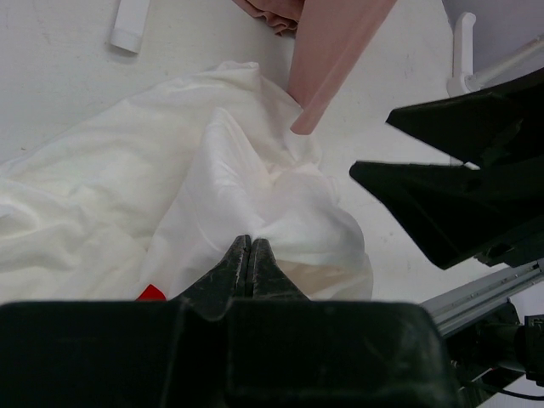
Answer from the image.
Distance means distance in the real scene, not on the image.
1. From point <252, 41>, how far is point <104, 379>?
19.2 in
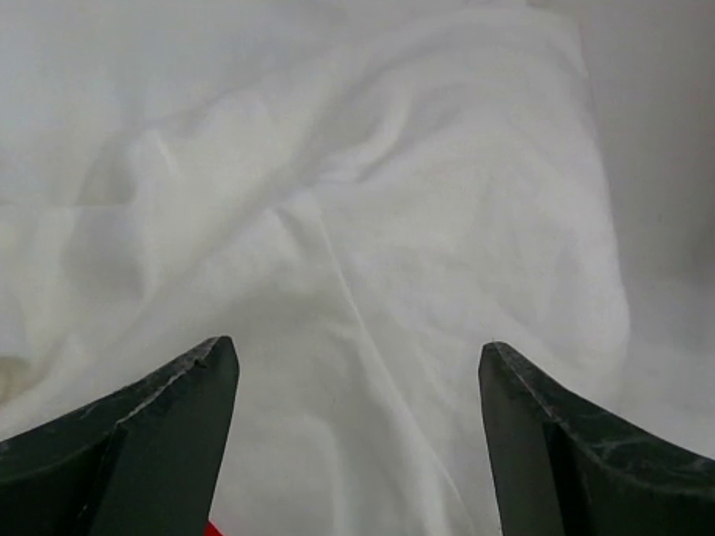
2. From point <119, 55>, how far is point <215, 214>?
3.2 in
